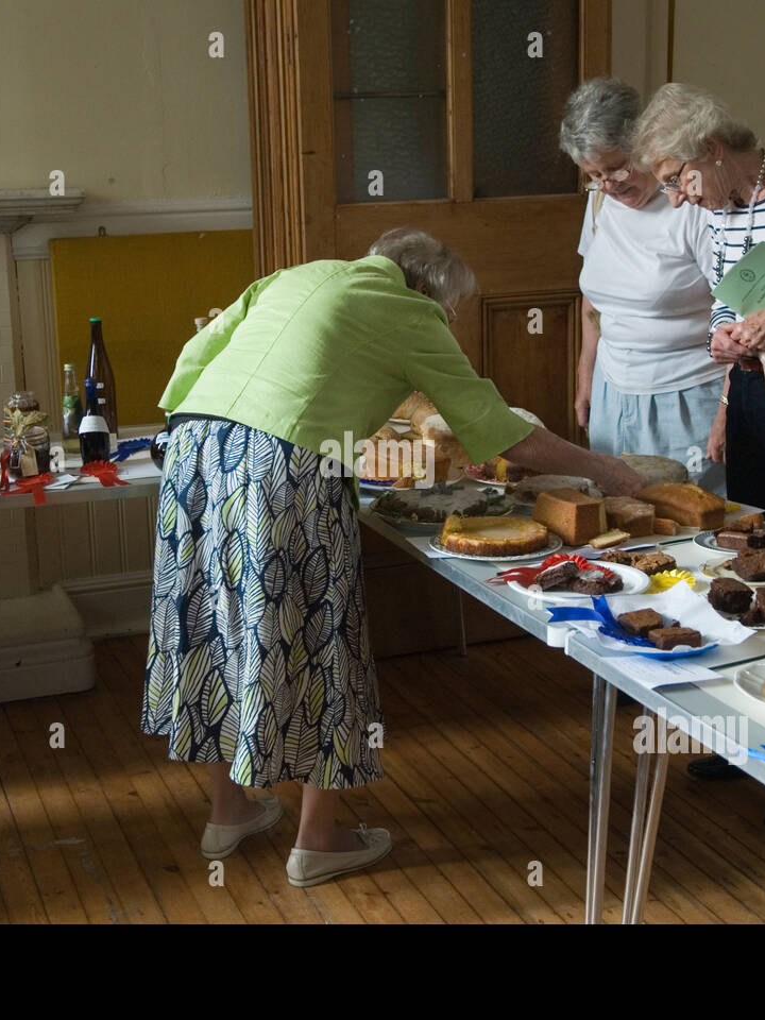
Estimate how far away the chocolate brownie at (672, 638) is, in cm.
210.4
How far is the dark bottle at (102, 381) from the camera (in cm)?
364.6
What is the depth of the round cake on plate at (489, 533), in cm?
264.5
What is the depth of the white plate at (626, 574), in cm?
239.1
